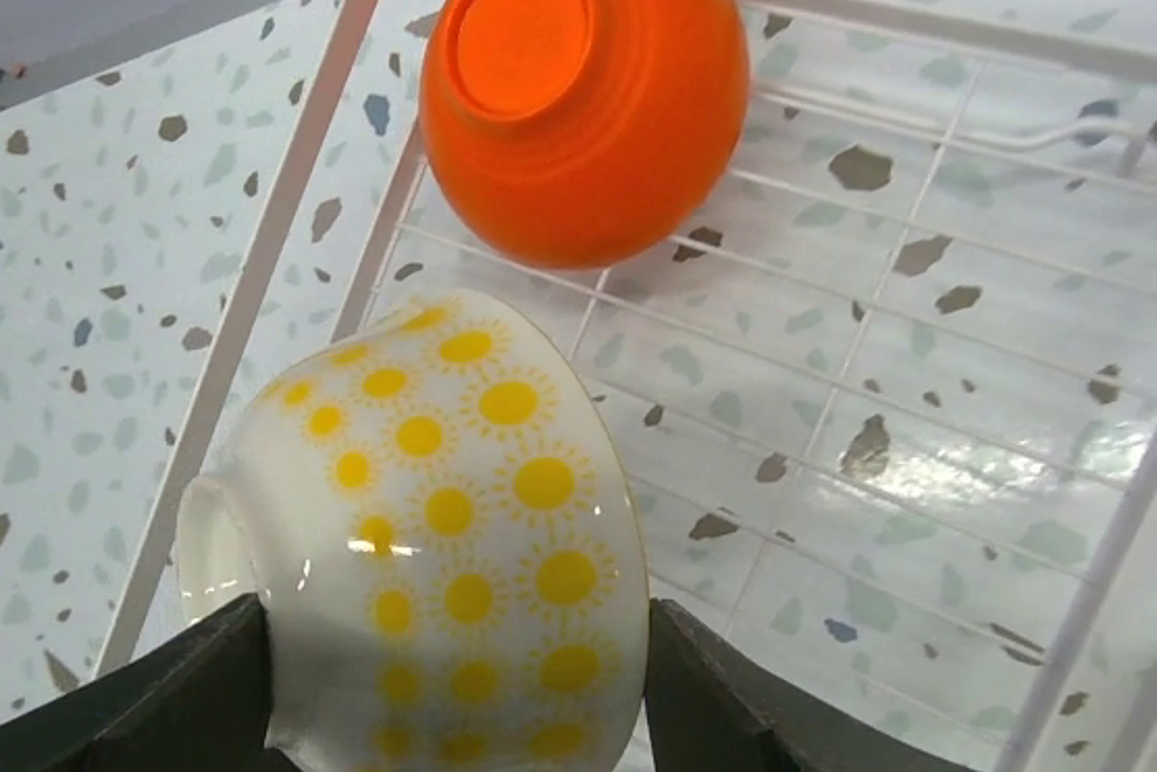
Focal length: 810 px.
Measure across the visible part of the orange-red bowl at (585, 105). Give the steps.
Real span ≈ 10.2 cm
Edges: (421, 122), (743, 122)
Span in the image = 743 − 421 = 322 px
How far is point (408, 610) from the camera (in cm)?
12.9
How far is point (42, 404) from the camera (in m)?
0.438
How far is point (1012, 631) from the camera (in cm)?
26.4
